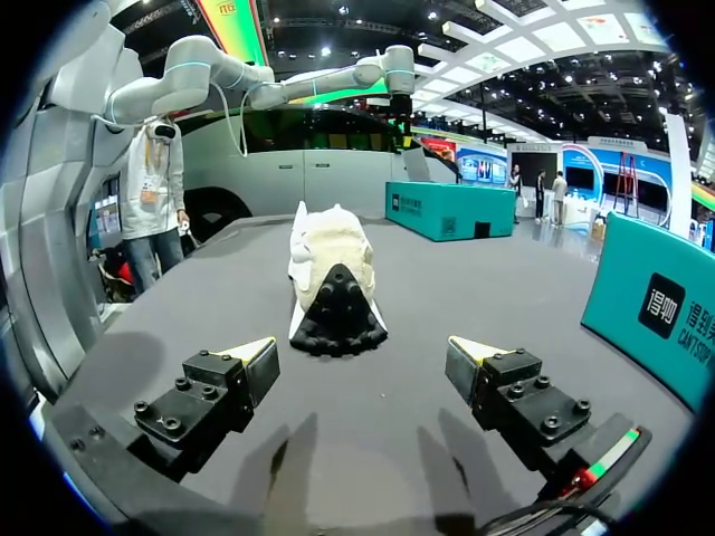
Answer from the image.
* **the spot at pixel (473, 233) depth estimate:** 57.8 centimeters.
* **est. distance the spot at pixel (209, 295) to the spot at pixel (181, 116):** 363.5 centimeters.
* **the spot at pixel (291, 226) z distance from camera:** 77.2 centimeters.
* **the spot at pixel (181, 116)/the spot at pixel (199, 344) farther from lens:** The spot at pixel (181, 116).
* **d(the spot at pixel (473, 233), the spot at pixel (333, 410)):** 56.8 centimeters.
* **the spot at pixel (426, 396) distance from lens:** 14.9 centimeters.
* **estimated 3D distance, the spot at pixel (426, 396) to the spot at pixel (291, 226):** 71.6 centimeters.
